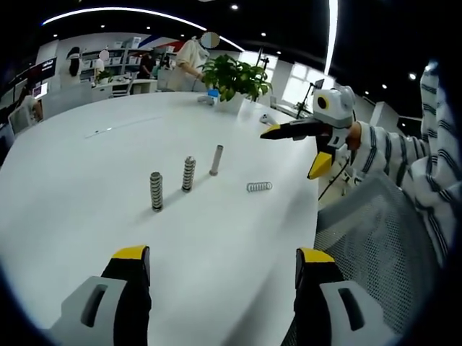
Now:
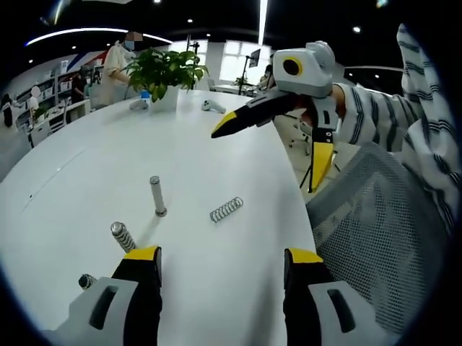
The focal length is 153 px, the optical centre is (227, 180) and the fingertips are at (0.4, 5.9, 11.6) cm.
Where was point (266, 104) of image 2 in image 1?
[302, 125]
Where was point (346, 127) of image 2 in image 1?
[360, 157]
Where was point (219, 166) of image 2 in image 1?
[262, 162]
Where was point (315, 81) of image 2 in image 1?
[335, 115]
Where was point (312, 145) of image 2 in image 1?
[318, 154]
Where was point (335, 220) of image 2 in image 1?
[336, 229]
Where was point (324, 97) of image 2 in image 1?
[341, 128]
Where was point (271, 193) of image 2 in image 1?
[294, 192]
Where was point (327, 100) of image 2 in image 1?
[342, 130]
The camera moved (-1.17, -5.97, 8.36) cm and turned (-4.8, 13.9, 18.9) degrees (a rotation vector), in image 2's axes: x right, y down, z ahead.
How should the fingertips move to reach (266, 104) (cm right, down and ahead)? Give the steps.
Same point in image 1: (302, 125)
Lens distortion: too large to triangulate
Depth by eye ~ 19.5 cm
Right of the camera ~ 5.6 cm
Down from the camera ~ -10.9 cm
From the fingertips = (right, down, depth) - fingertips = (5.6, -10.9, 19.5) - (0.4, 5.9, 11.6) = (5.2, -16.8, 7.9) cm
Between the fingers? no
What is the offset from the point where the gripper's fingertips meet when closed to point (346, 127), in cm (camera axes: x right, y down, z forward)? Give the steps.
Same point in image 1: (360, 157)
Lens distortion: too large to triangulate
Depth by eye ~ 17.4 cm
Right of the camera ~ 18.8 cm
Down from the camera ~ -8.2 cm
From the fingertips = (right, down, depth) - fingertips = (18.8, -8.2, 17.4) - (0.4, 5.9, 11.6) = (18.4, -14.1, 5.8) cm
Between the fingers? no
